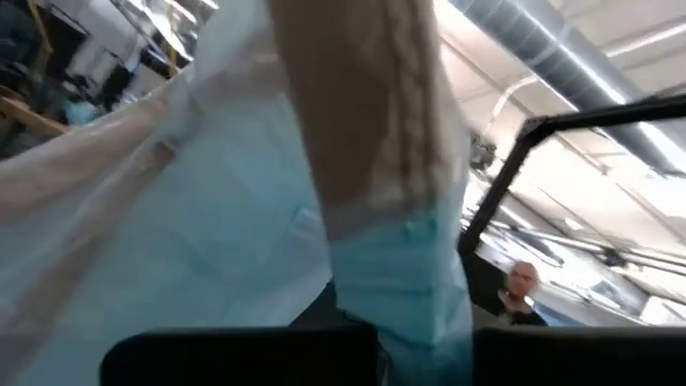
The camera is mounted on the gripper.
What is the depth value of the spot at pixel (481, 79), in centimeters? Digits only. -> 322
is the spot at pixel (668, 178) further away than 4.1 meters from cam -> no
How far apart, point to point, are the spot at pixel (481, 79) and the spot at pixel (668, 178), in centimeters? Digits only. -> 160
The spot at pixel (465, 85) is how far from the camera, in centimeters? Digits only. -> 343
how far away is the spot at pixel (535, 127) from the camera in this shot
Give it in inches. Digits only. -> 30
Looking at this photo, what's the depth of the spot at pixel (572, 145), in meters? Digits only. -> 3.30
